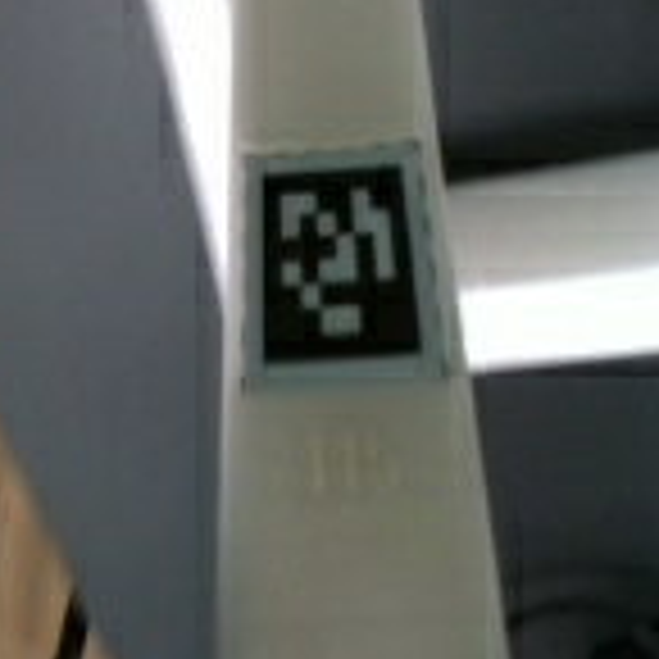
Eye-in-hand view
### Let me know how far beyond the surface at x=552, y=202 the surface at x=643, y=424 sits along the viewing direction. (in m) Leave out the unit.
0.056

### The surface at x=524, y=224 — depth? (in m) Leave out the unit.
0.230

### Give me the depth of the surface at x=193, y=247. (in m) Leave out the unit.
0.271

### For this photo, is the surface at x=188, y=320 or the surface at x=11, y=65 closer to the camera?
surface at x=11, y=65

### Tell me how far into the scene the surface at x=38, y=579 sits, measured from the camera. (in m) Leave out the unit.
1.738

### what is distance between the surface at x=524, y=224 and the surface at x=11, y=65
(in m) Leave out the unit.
0.174

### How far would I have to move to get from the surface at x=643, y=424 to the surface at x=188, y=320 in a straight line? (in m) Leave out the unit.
0.182

